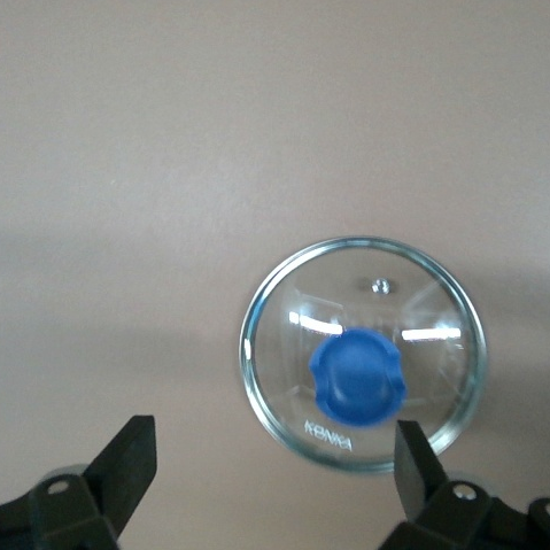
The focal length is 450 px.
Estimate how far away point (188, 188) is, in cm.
32.8
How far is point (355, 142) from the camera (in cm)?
31.1
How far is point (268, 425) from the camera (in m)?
0.33
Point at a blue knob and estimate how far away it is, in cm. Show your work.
Pixel: (354, 365)
Edges: (348, 330), (367, 424)
Size in pixels = √((367 − 348)² + (424 − 330)²) = 96 px
Physical size ≈ 6.0 cm
Depth = focal length × physical size / size in pixels = 450 × 6.0 / 96 = 28.1 cm
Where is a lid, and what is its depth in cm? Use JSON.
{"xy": [362, 334], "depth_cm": 27.1}
